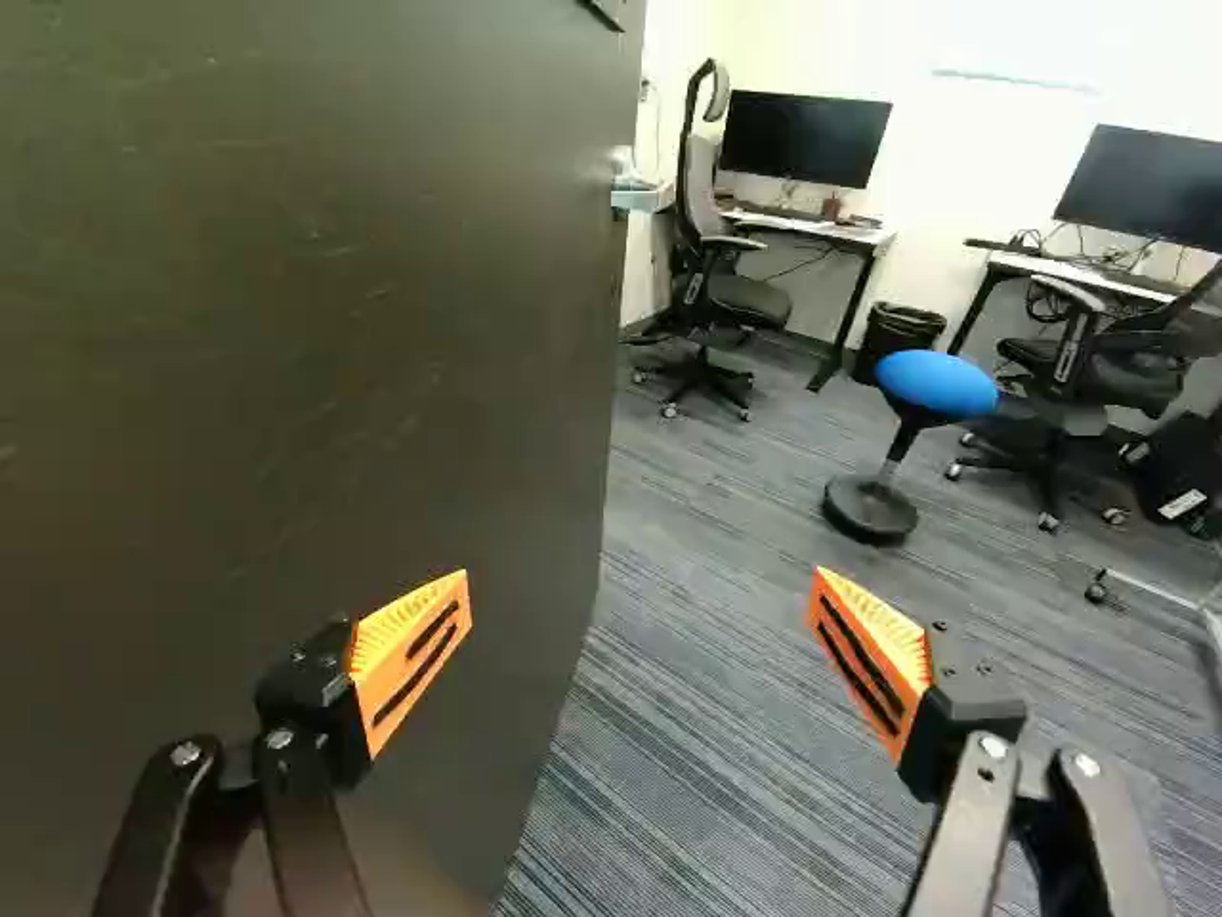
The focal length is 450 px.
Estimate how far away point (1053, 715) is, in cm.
110.4
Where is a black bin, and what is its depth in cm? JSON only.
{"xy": [898, 329], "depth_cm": 240.5}
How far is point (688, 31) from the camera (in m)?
2.152
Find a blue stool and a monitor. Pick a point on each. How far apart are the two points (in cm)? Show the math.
Blue stool: at (930, 386), depth ≈ 124.0 cm
Monitor: at (808, 138), depth ≈ 226.5 cm
Gap across the image ≈ 146.3 cm
Depth gap = 226.5 − 124.0 = 102.5 cm
Straight-line distance = √(gap across the image² + depth gap²) = √(146.3² + 102.5²) = 178.6 cm
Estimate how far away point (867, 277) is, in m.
2.380
